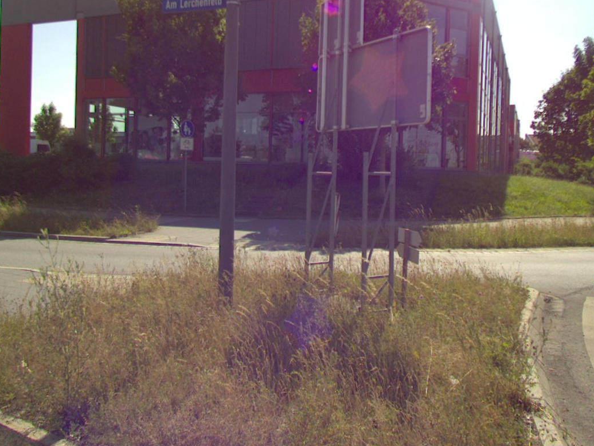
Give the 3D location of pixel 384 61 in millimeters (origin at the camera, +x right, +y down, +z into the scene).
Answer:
(910, -1631, 5860)

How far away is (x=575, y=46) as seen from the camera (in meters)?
26.8

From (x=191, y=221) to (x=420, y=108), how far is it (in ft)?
43.1

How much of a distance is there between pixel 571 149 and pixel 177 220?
39773 mm

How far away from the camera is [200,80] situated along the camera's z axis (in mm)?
20509

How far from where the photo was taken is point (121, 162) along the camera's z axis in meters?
24.3

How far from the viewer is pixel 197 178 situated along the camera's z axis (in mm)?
25115

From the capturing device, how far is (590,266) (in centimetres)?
1015

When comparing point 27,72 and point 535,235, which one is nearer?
point 535,235

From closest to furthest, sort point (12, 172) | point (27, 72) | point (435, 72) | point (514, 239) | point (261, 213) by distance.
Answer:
point (435, 72), point (514, 239), point (261, 213), point (12, 172), point (27, 72)

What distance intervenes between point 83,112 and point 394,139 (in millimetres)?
30025

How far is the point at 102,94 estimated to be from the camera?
31.2 meters

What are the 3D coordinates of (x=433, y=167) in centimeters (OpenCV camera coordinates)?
(668, -264, 2815)

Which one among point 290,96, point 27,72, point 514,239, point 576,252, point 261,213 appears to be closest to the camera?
point 576,252

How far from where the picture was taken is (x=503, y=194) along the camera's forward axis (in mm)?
22622

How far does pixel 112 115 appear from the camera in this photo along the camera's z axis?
37968 millimetres

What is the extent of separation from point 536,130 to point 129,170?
3611 cm

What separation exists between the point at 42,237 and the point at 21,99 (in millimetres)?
23776

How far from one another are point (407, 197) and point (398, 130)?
1580cm

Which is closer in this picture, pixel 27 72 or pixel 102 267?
pixel 102 267

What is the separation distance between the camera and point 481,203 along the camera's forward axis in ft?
68.2

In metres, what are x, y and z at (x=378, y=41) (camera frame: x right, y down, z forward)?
(0.85, -1.85, 5.91)

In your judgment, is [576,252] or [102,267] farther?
[576,252]
